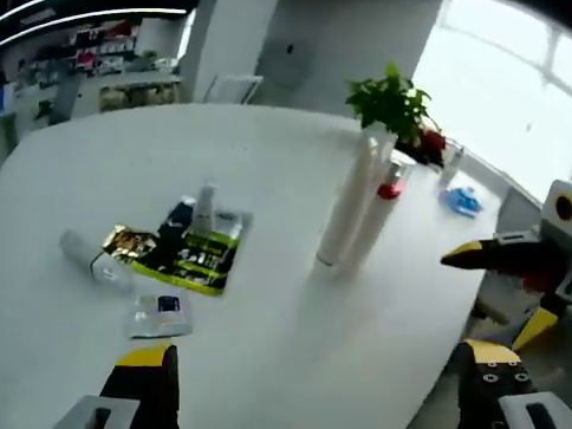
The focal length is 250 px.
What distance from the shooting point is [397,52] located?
6.197 ft

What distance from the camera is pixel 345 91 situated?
7.766 ft

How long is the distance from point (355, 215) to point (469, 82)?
2.33 m

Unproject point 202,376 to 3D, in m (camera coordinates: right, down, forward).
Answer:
(-0.075, 0.134, 0.172)

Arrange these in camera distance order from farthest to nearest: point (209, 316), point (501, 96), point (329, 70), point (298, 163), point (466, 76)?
1. point (329, 70)
2. point (466, 76)
3. point (501, 96)
4. point (298, 163)
5. point (209, 316)

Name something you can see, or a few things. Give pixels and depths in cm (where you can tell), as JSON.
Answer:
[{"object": "tipped-over bottle", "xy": [86, 254]}, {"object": "table", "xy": [285, 339], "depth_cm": 22.2}]

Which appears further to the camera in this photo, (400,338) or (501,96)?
(501,96)

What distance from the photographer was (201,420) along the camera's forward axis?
5.46 inches

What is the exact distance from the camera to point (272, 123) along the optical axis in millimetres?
917

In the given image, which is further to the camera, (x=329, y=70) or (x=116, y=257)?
(x=329, y=70)

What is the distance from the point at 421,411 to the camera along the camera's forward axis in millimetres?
167

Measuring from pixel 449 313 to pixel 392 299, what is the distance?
0.342 feet

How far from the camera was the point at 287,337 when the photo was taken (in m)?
0.23

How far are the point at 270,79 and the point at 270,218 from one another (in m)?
3.12

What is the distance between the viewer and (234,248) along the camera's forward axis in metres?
0.31

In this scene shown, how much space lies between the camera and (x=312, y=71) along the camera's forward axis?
8.332 ft

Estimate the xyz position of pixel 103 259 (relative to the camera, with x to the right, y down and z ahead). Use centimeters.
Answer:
(-19.8, 4.1, 21.4)

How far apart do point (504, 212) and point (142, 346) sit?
1.62m
